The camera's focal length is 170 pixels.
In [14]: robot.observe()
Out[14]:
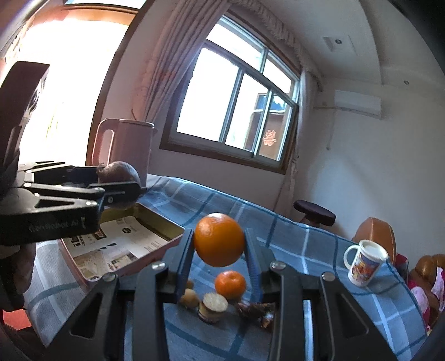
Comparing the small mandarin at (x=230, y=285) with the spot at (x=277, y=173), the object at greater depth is the spot at (x=277, y=173).
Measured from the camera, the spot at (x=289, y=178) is eight feet away.
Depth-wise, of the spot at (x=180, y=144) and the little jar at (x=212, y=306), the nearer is the little jar at (x=212, y=306).
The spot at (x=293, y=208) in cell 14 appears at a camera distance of eight feet.
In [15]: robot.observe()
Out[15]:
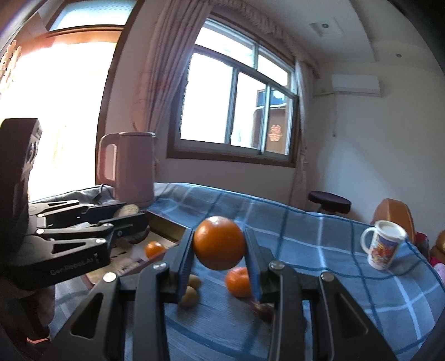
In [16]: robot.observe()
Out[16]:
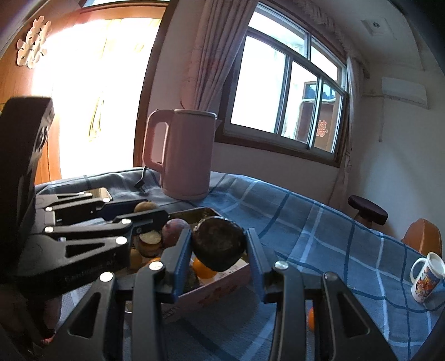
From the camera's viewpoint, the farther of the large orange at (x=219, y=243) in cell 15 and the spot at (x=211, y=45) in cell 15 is the spot at (x=211, y=45) in cell 15.
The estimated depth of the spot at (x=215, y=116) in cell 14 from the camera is five feet.
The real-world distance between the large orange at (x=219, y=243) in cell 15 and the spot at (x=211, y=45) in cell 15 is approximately six feet.
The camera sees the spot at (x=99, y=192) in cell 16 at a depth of one foot.
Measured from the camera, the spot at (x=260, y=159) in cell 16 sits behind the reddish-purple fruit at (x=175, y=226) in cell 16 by four feet.
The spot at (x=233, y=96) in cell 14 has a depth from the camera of five feet.
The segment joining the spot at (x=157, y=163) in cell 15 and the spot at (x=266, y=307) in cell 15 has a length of four feet.
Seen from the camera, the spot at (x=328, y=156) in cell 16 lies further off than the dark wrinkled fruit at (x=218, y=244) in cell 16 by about six feet.
